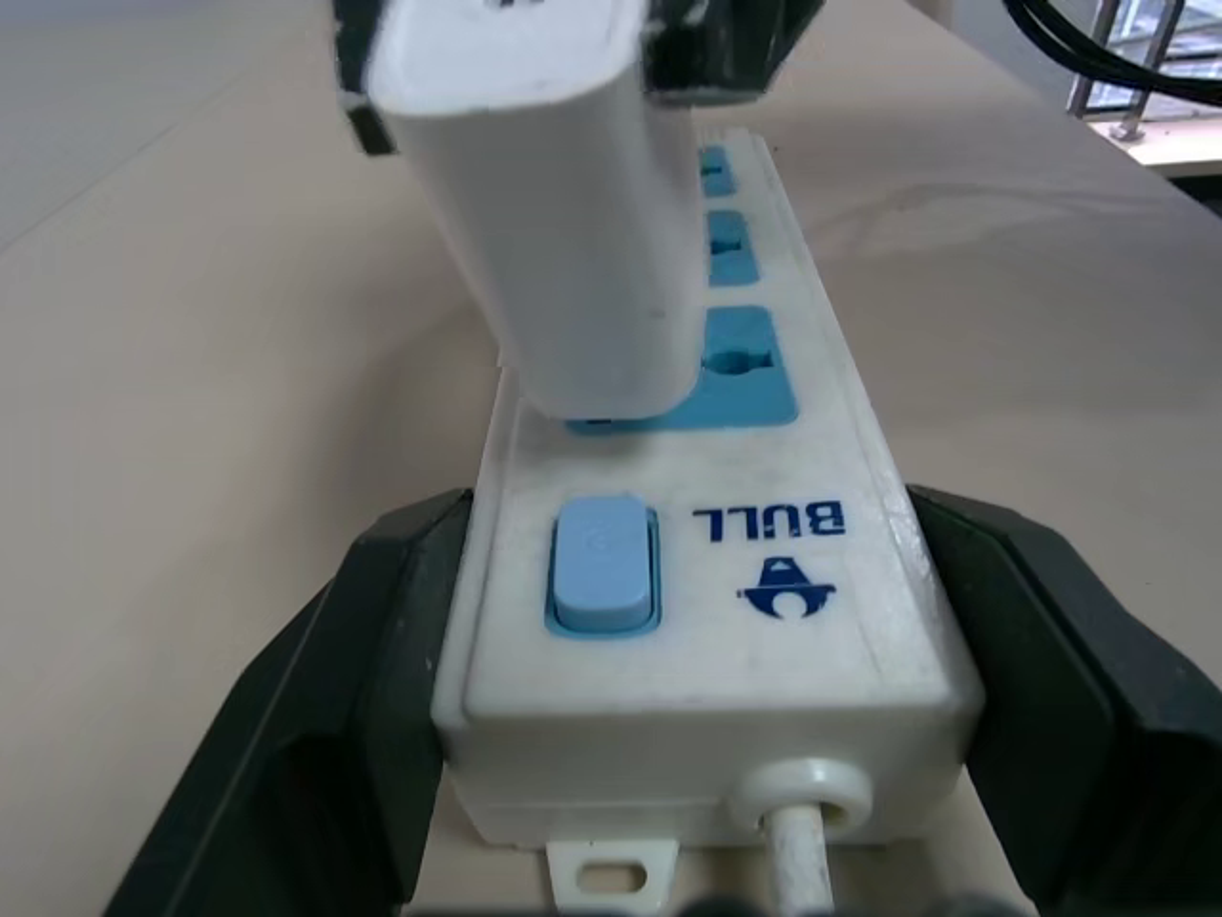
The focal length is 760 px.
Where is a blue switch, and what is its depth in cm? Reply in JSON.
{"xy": [604, 577], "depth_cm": 8.4}
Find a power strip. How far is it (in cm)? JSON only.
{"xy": [799, 669], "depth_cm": 7.8}
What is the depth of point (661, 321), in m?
0.08
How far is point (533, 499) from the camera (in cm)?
9.8
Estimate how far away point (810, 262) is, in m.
0.14
